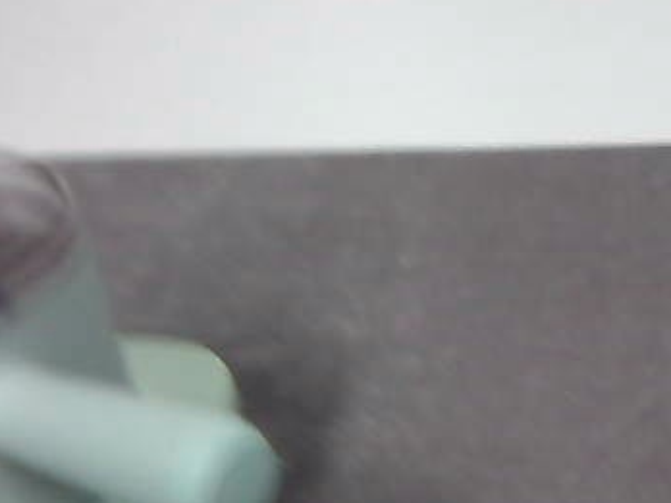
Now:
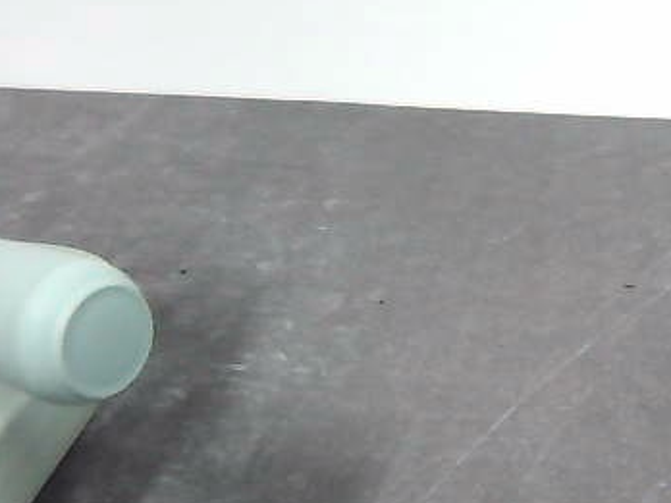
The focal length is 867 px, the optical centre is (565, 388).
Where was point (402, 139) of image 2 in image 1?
[467, 185]
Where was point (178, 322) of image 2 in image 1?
[278, 392]
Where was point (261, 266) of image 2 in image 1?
[348, 330]
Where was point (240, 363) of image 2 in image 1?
[334, 430]
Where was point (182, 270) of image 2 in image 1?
[278, 338]
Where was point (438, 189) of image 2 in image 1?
[504, 238]
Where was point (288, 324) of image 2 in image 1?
[375, 389]
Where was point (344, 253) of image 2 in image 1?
[420, 311]
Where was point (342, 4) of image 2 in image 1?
[406, 59]
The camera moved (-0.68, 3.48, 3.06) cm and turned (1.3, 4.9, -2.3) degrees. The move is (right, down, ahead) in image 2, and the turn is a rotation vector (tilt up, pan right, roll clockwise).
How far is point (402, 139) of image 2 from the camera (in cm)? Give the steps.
Match in image 1: (467, 185)
Lens distortion: small
Corrected for the turn = (467, 185) rotated by (-1.3, -4.9, 2.3) degrees = (400, 198)
Parallax in y = 198 - 139 = 59 px
Pixels from centre = 198 - 388 = -190 px
Depth = (focal length · move down - pixels from centre · move ahead) / parallax = (867 · 3.48 - (-190) · 3.06) / 59 = (3017.16 - (-581.4)) / 59 = 3598.56 / 59 = 61.0 cm
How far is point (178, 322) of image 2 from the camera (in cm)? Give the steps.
Match in image 1: (278, 392)
Lens distortion: small
Corrected for the turn = (278, 392) rotated by (-1.3, -4.9, 2.3) degrees = (193, 399)
Parallax in y = 399 - 322 = 77 px
Pixels from centre = 399 - 388 = 11 px
Depth = (focal length · move down - pixels from centre · move ahead) / parallax = (867 · 3.48 - 11 · 3.06) / 77 = (3017.16 - 33.66) / 77 = 2983.5 / 77 = 38.7 cm
